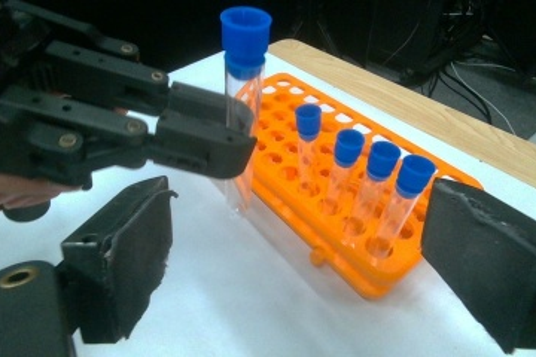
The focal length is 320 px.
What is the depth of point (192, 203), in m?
0.311
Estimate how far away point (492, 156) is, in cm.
36.0
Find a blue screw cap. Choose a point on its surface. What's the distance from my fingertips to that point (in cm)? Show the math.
Where the fingertips would meet: at (289, 196), depth ≈ 11.2 cm
Blue screw cap: at (246, 21), depth ≈ 10.8 cm
Ahead = object depth − fingertip depth = 10.8 − 11.2 = -0.4 cm
Right of the fingertips ≈ -1.5 cm
Down from the fingertips ≈ -5.9 cm
Distance = √(ahead² + right² + down²) = √((-0.4)² + (-1.5)² + (-5.9)²) = 6.1 cm
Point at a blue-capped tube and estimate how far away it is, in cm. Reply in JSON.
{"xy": [417, 170], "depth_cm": 16.1}
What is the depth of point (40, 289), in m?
0.057
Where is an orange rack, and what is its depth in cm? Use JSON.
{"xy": [288, 92], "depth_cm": 34.8}
